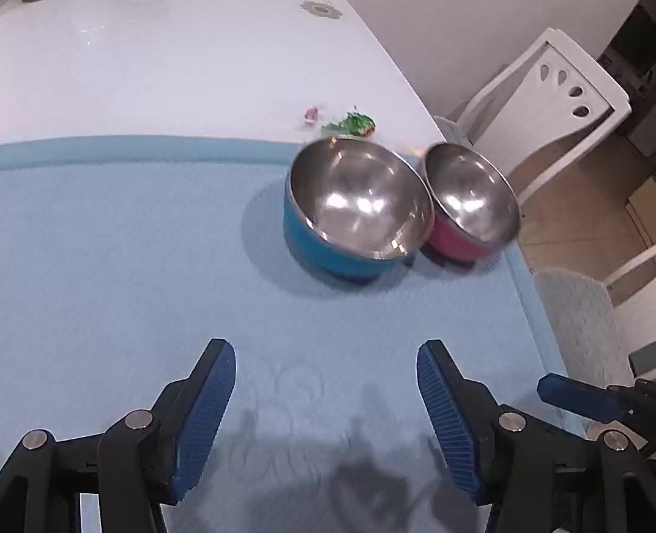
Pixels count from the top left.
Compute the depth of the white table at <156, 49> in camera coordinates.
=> 0.399 m.
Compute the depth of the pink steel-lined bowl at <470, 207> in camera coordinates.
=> 0.354 m.
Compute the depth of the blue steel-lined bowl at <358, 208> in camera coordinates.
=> 0.312 m.
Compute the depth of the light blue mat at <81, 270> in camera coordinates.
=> 0.229 m.
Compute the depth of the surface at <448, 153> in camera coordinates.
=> 0.339 m.
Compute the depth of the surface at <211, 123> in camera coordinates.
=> 0.353 m.
